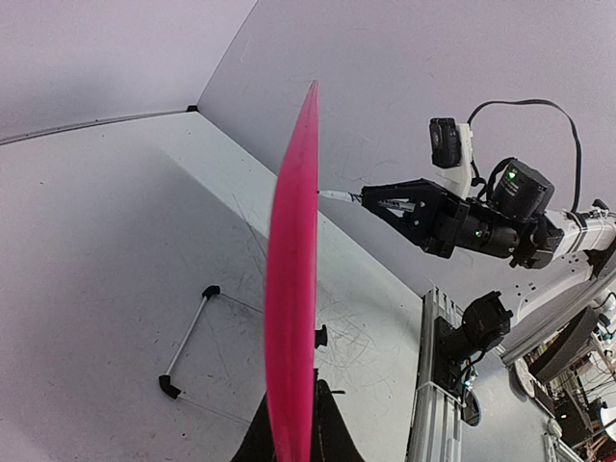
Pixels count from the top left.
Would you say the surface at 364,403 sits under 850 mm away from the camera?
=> Yes
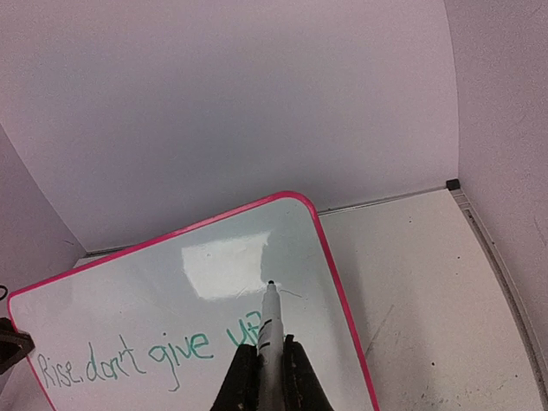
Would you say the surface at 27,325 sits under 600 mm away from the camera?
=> Yes
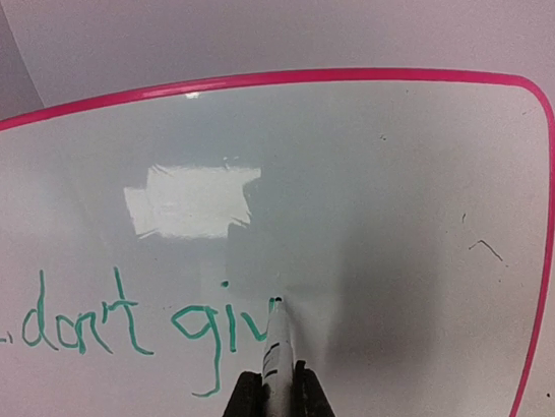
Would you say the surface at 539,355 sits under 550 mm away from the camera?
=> Yes
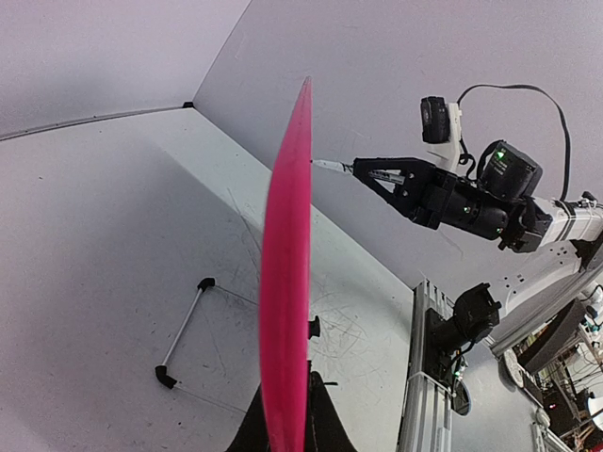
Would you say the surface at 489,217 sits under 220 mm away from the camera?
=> No
